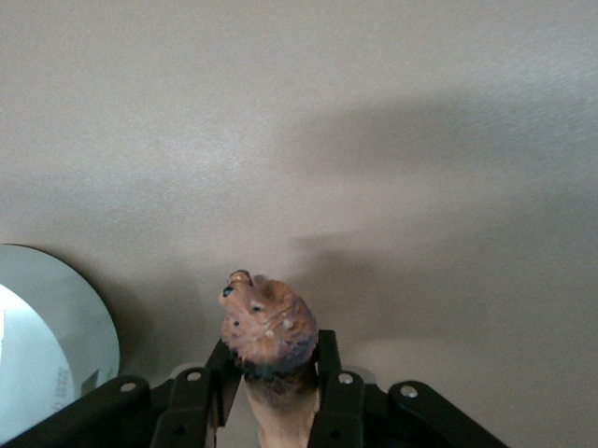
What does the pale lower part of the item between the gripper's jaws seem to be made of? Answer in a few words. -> Wood, by its look
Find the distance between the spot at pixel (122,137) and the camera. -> 18.1 centimeters
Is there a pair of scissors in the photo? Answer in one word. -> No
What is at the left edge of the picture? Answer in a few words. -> A pale, round, shiny object
